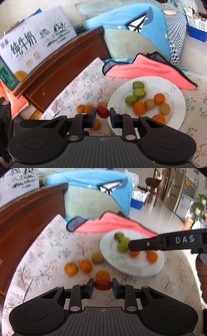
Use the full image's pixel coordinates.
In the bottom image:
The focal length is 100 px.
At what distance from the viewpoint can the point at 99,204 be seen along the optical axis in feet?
1.275

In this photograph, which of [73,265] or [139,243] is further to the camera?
[73,265]

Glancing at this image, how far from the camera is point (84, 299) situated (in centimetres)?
17.9

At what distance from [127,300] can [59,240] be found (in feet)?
0.984

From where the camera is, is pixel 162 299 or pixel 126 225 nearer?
pixel 162 299

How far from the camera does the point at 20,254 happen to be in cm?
19.2

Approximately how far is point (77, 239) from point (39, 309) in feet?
0.912

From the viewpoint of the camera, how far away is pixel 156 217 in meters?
1.473

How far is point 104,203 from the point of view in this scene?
384mm

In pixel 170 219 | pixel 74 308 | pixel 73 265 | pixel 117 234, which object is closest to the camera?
pixel 74 308

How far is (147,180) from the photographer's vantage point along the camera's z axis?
1867 mm

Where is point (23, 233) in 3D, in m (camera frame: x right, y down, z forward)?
(-0.219, -0.065, 0.188)

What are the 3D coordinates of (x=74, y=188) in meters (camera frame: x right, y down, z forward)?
(-0.134, -0.313, 0.339)

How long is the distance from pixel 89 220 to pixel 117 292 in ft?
0.918

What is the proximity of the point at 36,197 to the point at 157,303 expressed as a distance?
1.086ft

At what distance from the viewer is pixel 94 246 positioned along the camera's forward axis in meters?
0.288

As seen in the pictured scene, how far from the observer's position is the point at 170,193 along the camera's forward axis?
2152 millimetres

